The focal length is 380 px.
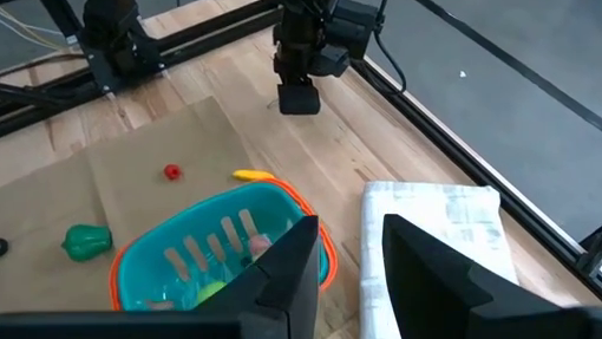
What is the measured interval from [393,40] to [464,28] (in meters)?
0.460

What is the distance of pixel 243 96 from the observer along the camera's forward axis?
0.728 m

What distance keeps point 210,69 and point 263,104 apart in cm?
15.4

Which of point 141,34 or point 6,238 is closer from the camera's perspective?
point 6,238

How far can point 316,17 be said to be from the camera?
55.4 centimetres

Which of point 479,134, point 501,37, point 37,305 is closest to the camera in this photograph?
point 37,305

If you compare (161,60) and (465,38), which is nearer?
(161,60)

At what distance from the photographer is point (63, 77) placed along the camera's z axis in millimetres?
763

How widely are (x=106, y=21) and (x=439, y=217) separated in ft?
1.960

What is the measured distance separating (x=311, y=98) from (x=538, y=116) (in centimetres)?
171.4

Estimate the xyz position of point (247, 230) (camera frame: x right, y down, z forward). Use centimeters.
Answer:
(-7.4, 8.6, 54.3)

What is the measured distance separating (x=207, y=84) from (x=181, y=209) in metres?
0.276

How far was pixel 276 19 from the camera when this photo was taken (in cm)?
85.3

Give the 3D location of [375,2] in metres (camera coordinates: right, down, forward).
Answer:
(0.496, -1.096, 2.483)

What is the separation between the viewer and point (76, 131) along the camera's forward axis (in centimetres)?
69.7

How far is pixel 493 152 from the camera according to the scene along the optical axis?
173.1cm

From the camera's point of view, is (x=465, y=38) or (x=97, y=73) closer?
(x=97, y=73)

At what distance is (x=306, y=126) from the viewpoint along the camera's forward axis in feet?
2.216

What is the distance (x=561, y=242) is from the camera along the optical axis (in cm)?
51.2

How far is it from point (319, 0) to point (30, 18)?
280.1 cm

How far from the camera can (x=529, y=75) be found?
2.028 m

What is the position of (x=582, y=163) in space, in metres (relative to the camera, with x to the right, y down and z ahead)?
(1.283, -0.027, 1.672)

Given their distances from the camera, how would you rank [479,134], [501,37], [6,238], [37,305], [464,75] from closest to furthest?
1. [37,305]
2. [6,238]
3. [479,134]
4. [464,75]
5. [501,37]
